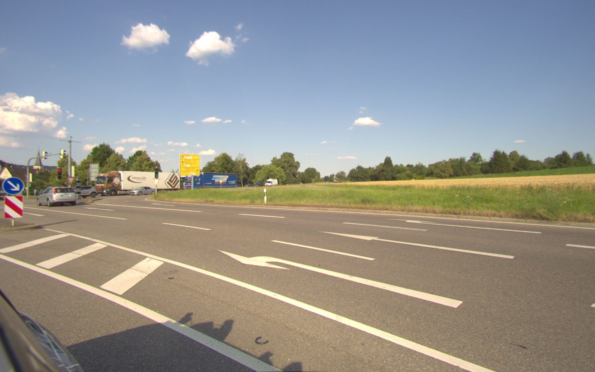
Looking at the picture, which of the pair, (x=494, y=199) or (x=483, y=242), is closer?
(x=483, y=242)

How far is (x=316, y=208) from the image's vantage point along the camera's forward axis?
1638 cm

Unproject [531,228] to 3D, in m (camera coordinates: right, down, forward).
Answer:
(6.73, 1.19, 8.72)

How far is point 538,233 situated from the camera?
7920 mm

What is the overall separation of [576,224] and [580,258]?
189 inches

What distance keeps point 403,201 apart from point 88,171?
7168cm

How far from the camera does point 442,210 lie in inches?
478

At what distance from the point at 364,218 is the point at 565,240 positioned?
632 centimetres

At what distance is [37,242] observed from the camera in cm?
822

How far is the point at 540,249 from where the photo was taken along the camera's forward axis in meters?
6.22

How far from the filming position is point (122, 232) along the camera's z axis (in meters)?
9.74

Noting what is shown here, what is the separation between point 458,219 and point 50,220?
1763 centimetres

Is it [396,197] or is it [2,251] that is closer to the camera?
[2,251]

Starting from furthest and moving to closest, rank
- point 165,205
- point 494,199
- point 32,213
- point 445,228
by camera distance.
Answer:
point 165,205 → point 32,213 → point 494,199 → point 445,228

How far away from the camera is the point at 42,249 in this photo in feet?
24.1

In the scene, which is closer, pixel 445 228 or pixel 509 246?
pixel 509 246

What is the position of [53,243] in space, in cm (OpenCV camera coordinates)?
(-626, 148, 809)

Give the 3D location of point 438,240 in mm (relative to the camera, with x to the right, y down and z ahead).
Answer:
(3506, 1285, 7414)

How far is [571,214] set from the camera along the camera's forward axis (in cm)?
942

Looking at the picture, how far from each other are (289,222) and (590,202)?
33.2 feet

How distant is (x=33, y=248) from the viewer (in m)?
7.47

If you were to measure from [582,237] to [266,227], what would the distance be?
27.4 feet

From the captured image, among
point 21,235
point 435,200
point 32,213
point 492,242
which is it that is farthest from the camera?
point 32,213
